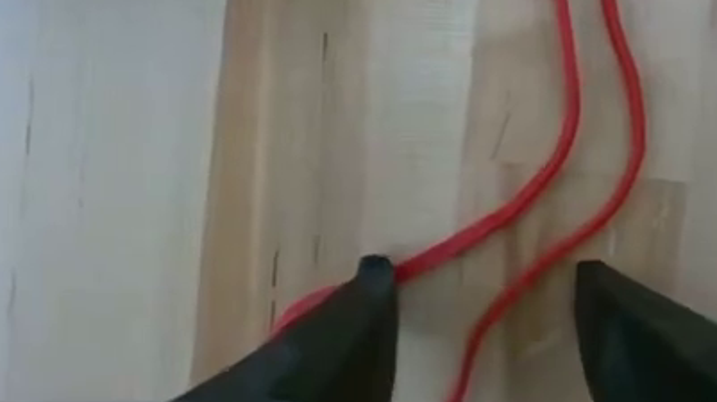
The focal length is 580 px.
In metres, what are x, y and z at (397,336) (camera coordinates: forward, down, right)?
(0.103, 0.024, 0.007)

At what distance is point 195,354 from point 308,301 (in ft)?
0.074

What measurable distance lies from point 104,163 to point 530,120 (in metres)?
0.074

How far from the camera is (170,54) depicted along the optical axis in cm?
10.3

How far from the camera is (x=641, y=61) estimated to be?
94 mm

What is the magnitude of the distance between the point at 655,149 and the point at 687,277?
2.4 centimetres

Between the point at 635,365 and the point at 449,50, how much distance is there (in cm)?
5.8

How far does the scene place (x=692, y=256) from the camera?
9.7 centimetres

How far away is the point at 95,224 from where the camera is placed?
0.108 meters

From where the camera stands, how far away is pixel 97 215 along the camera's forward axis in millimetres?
108

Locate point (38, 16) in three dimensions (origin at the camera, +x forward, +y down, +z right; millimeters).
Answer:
(104, -31, -54)

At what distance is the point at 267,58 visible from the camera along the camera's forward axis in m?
0.101

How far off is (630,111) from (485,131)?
2.6 centimetres

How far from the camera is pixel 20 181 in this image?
0.355ft

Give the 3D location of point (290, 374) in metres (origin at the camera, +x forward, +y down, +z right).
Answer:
(0.066, 0.019, -0.007)

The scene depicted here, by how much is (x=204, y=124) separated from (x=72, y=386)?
53 millimetres

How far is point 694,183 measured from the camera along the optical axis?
0.095m

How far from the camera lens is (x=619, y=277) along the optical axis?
92mm
